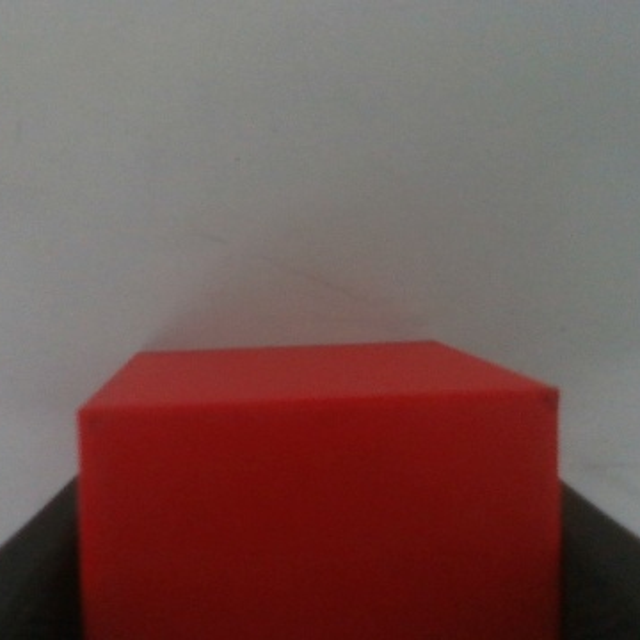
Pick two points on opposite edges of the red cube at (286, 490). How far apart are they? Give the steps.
Actual size: about 5.5 cm
Edges: (79, 490), (559, 490)
Size in pixels = 559 - 79 = 480 px
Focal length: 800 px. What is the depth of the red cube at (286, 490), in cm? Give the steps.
Depth = focal length * actual size / size in pixels = 800 * 5.5 / 480 = 9.2 cm
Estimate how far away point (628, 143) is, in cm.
13.9
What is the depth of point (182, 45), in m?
0.13
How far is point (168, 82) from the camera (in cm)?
13.3
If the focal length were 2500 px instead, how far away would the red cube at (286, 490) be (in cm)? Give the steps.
Depth = focal length * actual size / size in pixels = 2500 * 5.5 / 480 = 28.6 cm
